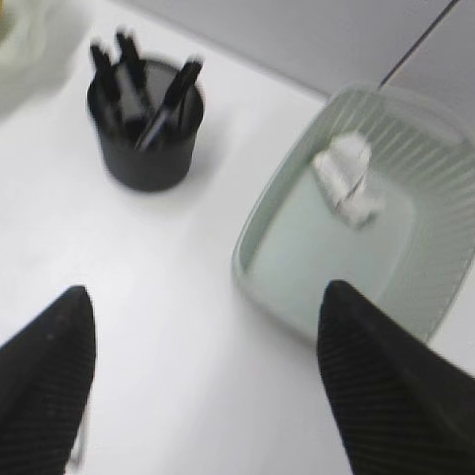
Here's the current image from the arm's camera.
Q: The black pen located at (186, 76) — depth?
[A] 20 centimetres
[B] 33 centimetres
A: B
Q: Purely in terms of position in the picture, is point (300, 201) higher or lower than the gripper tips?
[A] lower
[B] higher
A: B
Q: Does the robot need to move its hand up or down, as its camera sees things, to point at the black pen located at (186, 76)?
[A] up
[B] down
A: A
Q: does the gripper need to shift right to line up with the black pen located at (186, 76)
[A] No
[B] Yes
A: A
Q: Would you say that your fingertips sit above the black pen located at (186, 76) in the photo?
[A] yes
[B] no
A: B
